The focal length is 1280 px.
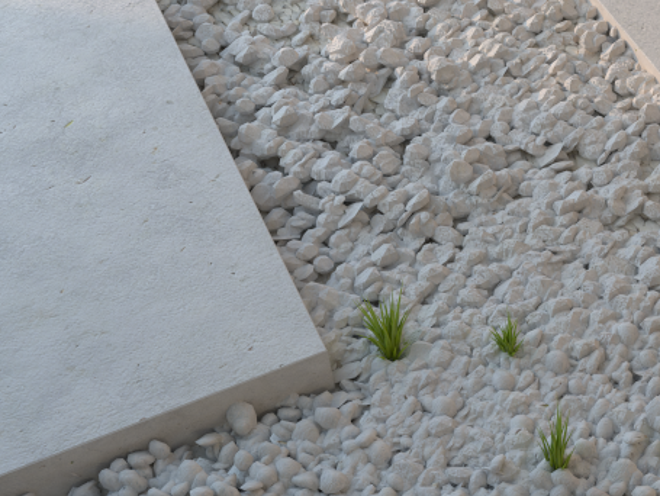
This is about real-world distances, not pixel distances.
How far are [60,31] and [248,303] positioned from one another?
841 mm

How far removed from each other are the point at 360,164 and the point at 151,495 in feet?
2.42

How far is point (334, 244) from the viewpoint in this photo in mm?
2287

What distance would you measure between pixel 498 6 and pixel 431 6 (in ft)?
0.46

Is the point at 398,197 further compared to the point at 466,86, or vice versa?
the point at 466,86

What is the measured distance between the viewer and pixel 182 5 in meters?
2.81

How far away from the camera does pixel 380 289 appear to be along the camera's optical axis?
2206mm

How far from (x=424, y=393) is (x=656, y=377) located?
37 centimetres

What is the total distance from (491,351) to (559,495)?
30 cm

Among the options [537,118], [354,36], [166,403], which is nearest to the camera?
[166,403]

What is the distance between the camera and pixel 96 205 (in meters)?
2.30

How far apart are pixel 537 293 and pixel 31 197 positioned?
91 centimetres

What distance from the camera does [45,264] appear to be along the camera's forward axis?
222 centimetres

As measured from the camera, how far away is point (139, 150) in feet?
7.82

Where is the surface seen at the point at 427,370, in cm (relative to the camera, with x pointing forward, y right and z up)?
(205, 16, -20)

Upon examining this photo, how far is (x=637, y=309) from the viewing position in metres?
2.11

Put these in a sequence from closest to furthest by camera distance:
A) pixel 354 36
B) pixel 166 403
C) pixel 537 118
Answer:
1. pixel 166 403
2. pixel 537 118
3. pixel 354 36

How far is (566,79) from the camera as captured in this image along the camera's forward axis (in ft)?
8.21

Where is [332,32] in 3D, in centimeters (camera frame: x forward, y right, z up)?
(263, 1, 44)

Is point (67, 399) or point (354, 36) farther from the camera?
point (354, 36)

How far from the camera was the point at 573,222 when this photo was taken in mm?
2261

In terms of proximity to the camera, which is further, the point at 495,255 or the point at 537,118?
the point at 537,118

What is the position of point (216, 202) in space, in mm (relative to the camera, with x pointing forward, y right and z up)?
(2273, -195, 79)
